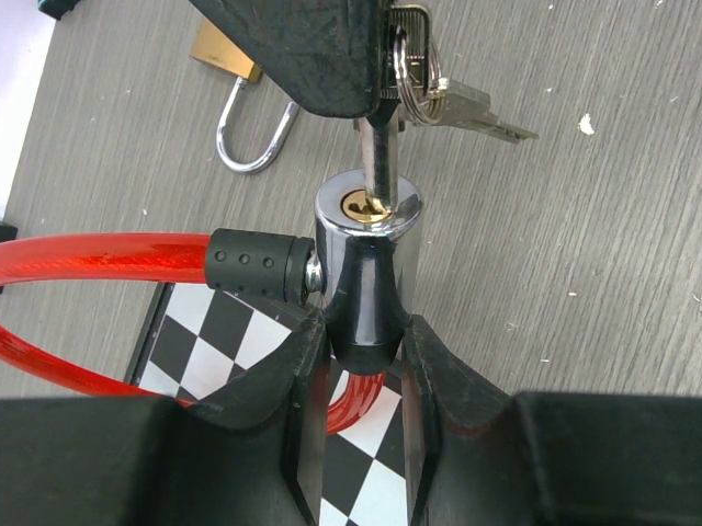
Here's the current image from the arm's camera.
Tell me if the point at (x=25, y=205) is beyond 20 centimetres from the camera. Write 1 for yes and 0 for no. 1
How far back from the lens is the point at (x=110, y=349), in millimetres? 388 millimetres
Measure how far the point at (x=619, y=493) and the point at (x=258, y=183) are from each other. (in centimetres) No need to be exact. 32 centimetres
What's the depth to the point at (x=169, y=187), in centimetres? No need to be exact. 37 centimetres
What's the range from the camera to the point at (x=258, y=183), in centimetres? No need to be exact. 33 centimetres
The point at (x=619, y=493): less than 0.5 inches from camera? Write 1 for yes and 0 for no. 0
